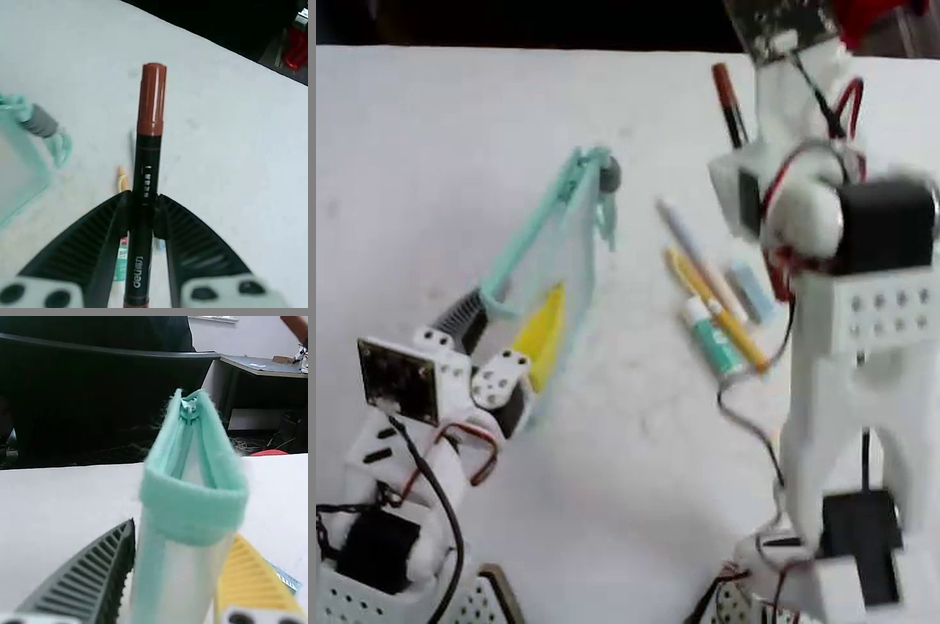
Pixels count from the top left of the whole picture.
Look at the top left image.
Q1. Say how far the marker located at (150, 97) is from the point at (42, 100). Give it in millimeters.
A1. Around 283 millimeters.

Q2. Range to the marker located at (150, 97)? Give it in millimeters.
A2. It's 126 millimeters away.

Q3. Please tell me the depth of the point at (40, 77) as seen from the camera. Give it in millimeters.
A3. Depth: 377 millimeters.

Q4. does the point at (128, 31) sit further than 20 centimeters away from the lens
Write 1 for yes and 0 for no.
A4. 1

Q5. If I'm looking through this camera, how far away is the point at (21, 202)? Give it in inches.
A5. Estimated at 13.0 inches.

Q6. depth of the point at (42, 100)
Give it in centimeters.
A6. Roughly 36.8 centimeters.

